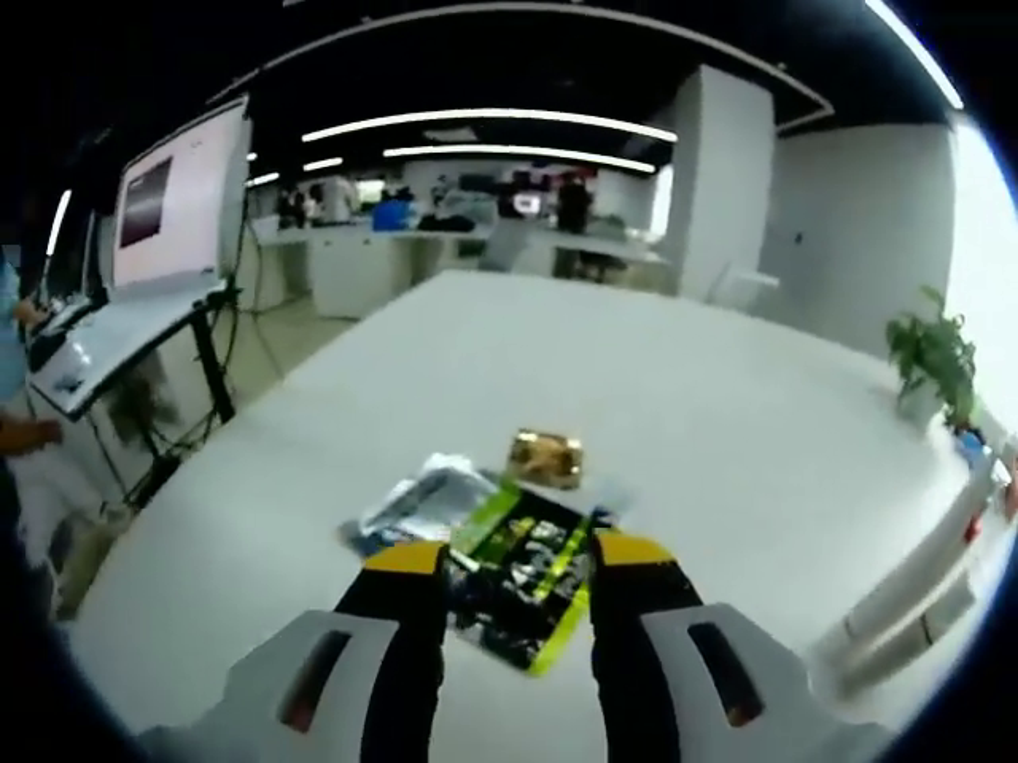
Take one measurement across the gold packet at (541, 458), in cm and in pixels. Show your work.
True size ~ 6.3 cm
Opposite edges: (510, 452), (582, 467)
Size in pixels = sqrt((582 - 510)**2 + (467 - 452)**2) = 74 px
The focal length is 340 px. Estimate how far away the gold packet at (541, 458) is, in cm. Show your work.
Distance from the camera = focal length * true size / size in pixels = 340 * 6.3 / 74 = 28.9 cm
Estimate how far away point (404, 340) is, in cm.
48.8
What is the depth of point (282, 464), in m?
0.240
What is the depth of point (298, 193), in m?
3.308
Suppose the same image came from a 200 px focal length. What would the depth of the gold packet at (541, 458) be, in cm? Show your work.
Distance from the camera = focal length * true size / size in pixels = 200 * 6.3 / 74 = 17.0 cm
